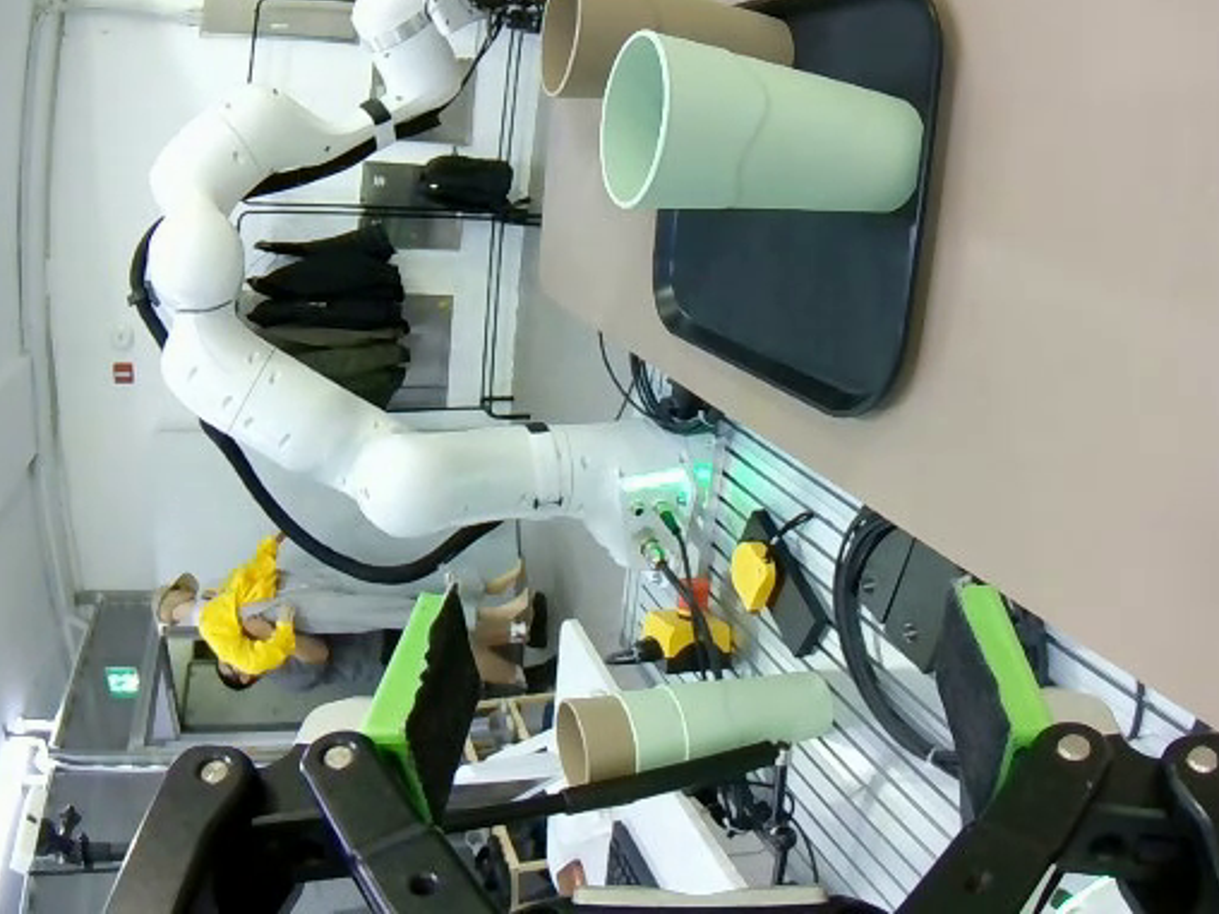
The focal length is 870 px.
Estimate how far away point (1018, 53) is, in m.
0.39
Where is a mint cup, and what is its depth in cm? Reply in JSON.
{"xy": [709, 128], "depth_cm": 38.2}
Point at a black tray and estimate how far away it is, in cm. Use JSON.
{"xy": [800, 296], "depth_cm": 56.6}
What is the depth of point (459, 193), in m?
3.96
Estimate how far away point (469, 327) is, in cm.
438.1
